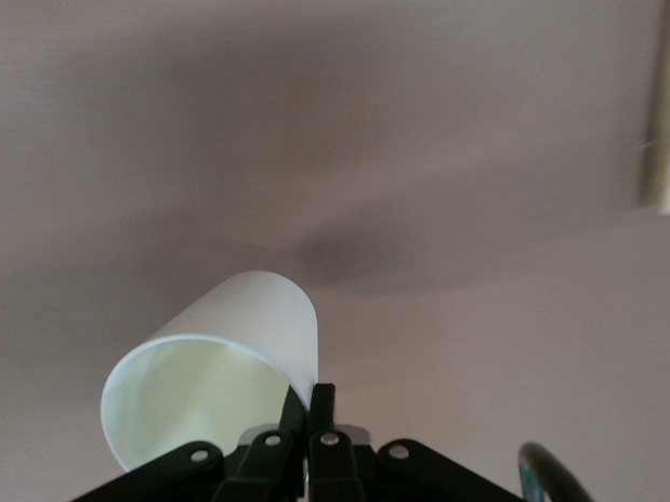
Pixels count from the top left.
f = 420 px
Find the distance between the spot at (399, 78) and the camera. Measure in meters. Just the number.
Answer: 0.203
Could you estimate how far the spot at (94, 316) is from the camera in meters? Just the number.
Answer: 0.284
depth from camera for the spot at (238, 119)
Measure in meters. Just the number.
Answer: 0.215
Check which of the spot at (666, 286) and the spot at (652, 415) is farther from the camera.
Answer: spot at (652, 415)
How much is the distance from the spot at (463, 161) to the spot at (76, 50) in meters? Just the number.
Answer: 0.201
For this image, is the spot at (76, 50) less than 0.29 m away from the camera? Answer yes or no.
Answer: yes
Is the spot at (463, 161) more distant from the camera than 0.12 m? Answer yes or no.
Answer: yes
